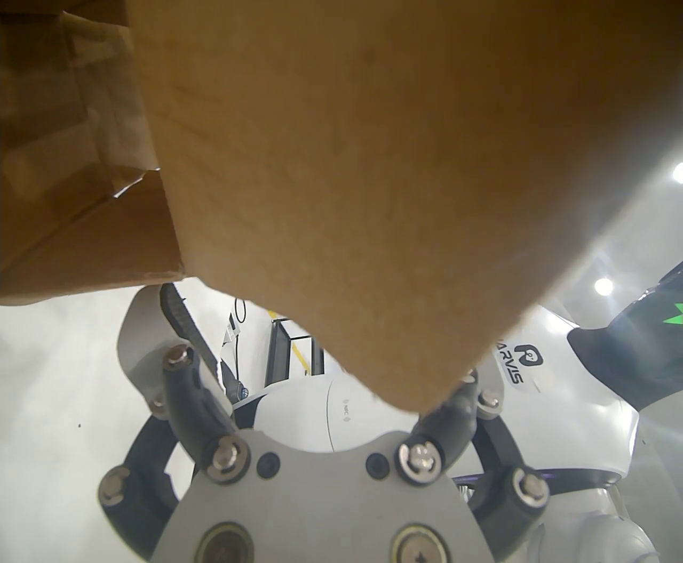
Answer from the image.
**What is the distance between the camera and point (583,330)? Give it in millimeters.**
364 millimeters or so.

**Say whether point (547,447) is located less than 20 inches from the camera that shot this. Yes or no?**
yes

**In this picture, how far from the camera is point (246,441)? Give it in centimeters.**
Its depth is about 6.0 centimeters.

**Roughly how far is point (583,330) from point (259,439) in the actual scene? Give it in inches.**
Estimated: 20.0 inches.

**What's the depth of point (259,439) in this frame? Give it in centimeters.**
Roughly 6.1 centimeters.

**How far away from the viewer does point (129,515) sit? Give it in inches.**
Roughly 2.1 inches.

